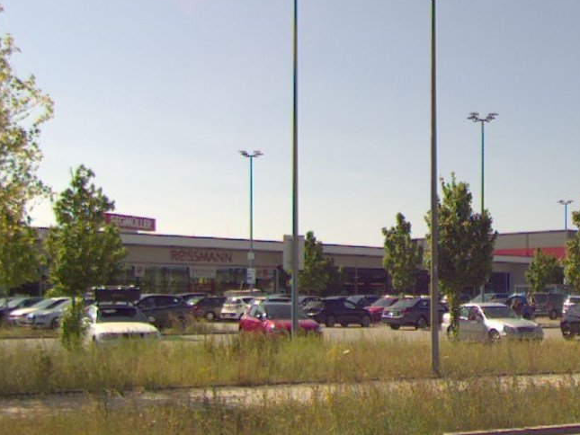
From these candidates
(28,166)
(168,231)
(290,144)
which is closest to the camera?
(28,166)

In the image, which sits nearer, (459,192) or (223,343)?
(223,343)

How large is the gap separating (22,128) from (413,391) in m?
7.93

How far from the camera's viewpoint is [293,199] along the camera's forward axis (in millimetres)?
24271

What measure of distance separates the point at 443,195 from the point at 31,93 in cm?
1292

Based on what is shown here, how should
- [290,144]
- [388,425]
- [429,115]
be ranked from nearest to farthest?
[388,425] → [429,115] → [290,144]

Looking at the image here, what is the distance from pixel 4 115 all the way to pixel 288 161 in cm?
929

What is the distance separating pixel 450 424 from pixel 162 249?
71187mm

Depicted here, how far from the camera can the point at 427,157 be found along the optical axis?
16715 mm

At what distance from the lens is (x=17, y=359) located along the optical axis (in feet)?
52.7

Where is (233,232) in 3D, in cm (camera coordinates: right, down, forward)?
(-463, 133, 7930)

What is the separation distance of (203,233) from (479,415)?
222ft

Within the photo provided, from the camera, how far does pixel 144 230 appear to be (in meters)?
73.6

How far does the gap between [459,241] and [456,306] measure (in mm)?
2085

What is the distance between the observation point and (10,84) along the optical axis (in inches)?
629

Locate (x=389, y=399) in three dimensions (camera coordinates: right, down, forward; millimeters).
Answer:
(1132, 1979, 9854)

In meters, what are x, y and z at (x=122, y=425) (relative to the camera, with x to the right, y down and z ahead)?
(-1.73, 2.13, 9.63)

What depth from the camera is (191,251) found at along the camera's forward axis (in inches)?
3221

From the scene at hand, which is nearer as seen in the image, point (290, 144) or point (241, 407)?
point (241, 407)

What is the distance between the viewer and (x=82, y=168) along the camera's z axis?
36.7 metres

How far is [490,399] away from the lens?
1060 centimetres

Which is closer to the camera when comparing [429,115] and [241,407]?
[241,407]

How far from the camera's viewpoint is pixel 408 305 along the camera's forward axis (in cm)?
4090
